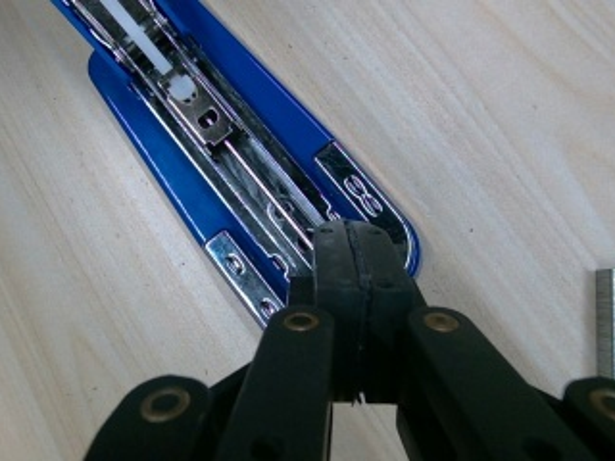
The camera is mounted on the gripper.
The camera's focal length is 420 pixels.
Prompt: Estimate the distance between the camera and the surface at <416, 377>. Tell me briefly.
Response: Somewhere near 67 millimetres.

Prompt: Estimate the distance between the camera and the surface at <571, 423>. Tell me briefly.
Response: Somewhere near 55 millimetres.

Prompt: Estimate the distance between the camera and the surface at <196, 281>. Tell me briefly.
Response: Somewhere near 143 millimetres.

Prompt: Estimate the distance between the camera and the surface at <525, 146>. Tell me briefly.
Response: Somewhere near 139 millimetres.

